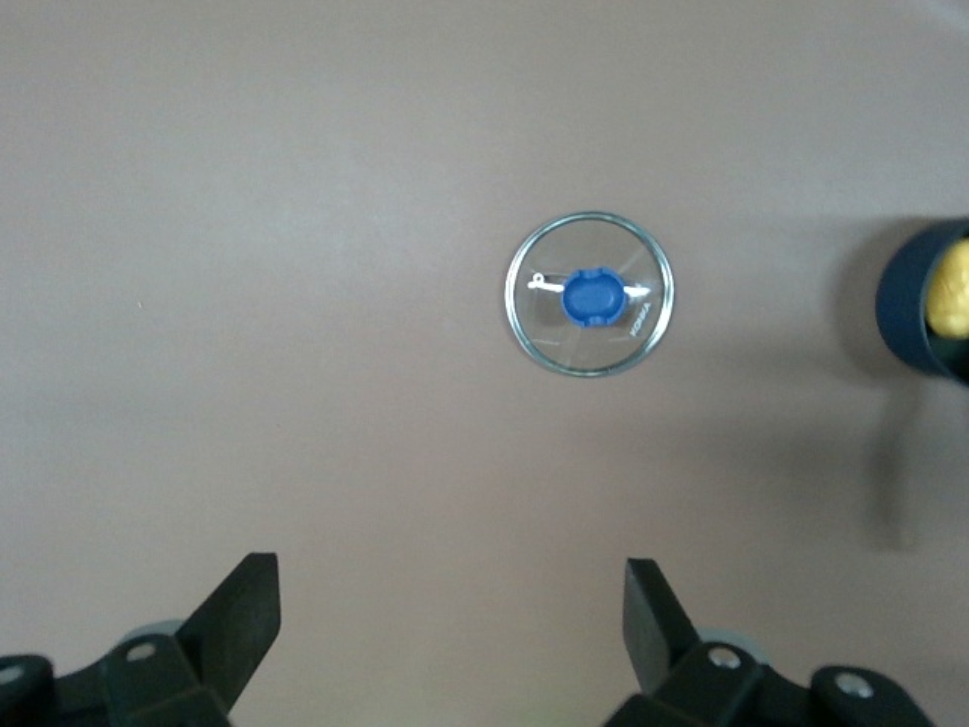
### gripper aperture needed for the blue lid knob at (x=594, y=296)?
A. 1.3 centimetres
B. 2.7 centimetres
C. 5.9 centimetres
C. 5.9 centimetres

